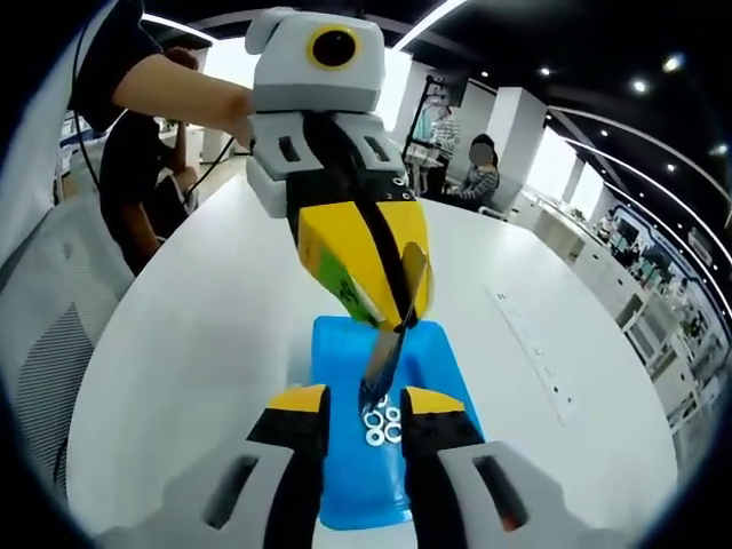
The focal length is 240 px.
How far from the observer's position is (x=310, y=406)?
83mm

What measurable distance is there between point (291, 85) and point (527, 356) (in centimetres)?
40.1

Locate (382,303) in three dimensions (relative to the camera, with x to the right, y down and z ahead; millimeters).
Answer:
(5, 8, 74)

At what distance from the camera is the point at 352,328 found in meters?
0.209

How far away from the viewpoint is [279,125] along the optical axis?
0.103 metres

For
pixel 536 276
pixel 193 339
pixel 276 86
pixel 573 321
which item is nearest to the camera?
pixel 276 86

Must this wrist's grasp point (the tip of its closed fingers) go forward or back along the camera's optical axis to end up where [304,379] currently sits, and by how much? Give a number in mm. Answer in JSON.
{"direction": "forward", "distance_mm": 80}

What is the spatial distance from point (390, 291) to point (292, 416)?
0.059 metres

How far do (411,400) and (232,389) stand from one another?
0.556ft

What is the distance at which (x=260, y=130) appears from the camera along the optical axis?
0.098 meters

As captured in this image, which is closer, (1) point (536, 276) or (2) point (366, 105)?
(2) point (366, 105)

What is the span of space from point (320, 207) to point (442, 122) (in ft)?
6.590

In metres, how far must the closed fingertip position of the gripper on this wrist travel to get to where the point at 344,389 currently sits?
0.091

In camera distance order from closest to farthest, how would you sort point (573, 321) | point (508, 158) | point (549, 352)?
point (549, 352)
point (573, 321)
point (508, 158)

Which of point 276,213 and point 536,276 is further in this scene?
point 536,276

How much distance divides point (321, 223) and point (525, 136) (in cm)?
468.9

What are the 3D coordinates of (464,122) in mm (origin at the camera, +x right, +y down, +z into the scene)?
(1817, -2905, 3538)

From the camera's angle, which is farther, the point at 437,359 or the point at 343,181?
the point at 437,359

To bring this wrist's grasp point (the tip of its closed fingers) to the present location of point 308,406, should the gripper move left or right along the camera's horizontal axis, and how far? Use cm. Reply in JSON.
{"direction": "left", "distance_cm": 2.7}

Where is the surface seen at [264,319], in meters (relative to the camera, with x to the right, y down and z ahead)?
(-0.113, 0.044, 0.247)

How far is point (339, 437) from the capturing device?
6.50 inches

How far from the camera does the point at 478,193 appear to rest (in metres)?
1.778

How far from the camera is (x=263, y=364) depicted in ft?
0.673

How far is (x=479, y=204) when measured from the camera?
184.3 centimetres

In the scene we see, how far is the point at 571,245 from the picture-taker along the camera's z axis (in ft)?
7.545

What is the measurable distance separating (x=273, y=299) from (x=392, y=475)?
0.747 feet

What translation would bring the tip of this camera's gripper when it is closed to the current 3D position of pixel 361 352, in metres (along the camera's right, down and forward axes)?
(-0.009, 0.010, 0.102)
